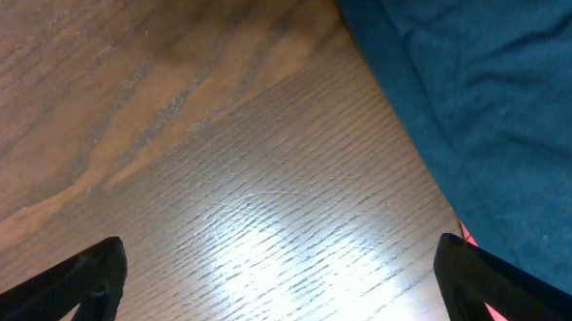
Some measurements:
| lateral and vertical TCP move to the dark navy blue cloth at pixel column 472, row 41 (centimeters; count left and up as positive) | (-10.0, 5.4) |
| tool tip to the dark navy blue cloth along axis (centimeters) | 9.7 |
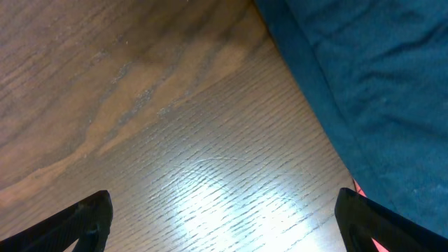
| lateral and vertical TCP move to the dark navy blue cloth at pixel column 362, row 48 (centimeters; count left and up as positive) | (-10.0, 5.4) |
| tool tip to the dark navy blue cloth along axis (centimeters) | 9.7 |
